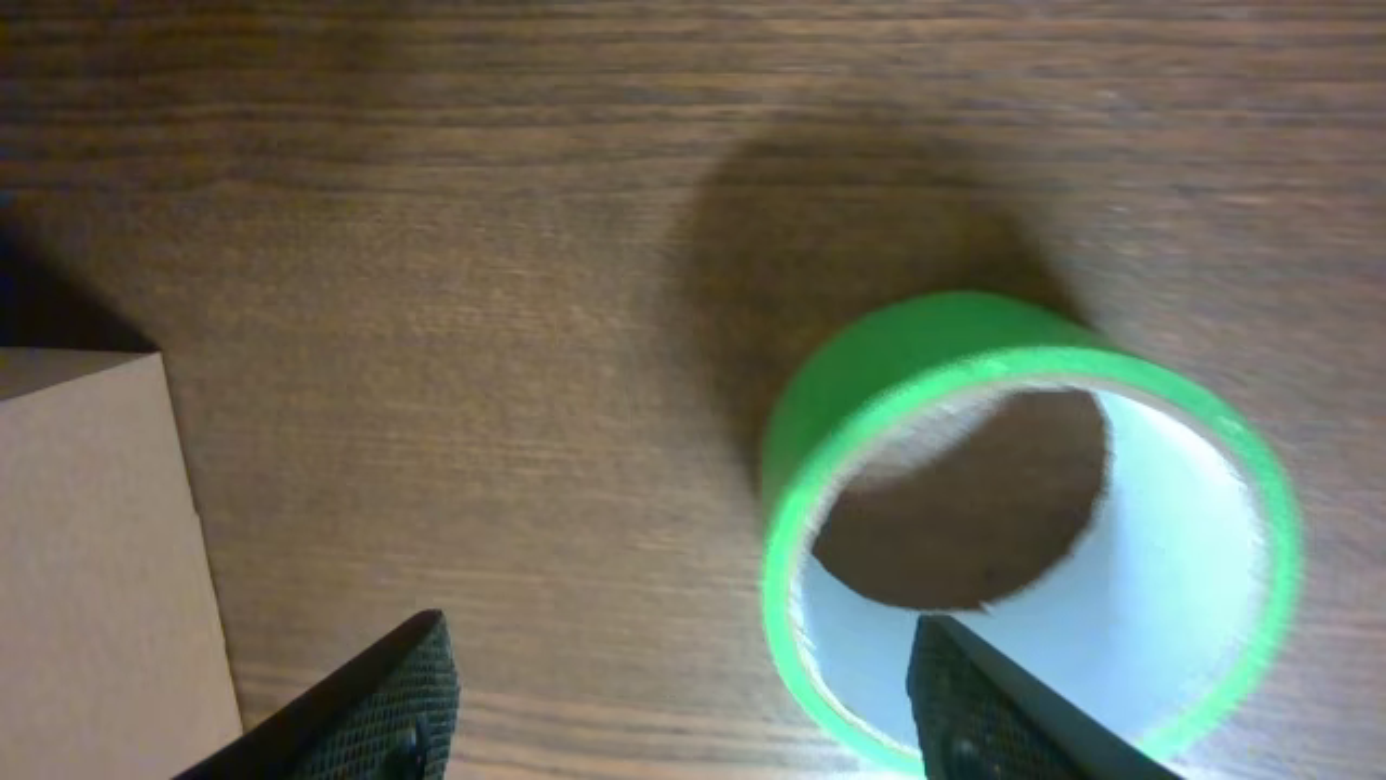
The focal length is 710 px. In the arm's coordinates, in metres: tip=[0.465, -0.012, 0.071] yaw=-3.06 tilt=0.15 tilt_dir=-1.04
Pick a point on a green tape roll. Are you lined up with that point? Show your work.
Green tape roll: pixel (945, 347)
Spot straight below the gripper: (710, 438)
Offset right in the image ≈ 0.042 m
Offset up in the image ≈ 0.033 m
Image right, in the arm's axes = (cos(yaw), sin(yaw)) = (cos(-3.06), sin(-3.06)) = (-0.997, -0.082)
Image up, in the arm's axes = (-sin(yaw), cos(yaw)) = (0.082, -0.997)
Move = offset right · image right + offset up · image up = 0.042 · (-0.997, -0.082) + 0.033 · (0.082, -0.997) = (-0.039, -0.036) m
Target = tip + move = (0.465, -0.012) + (-0.039, -0.036) = (0.426, -0.048) m
Distance to move = √((-0.039)² + (-0.036)²) = 0.053 m
Lined up (within 0.02 m)? 0.053 ≥ 0.02, so no
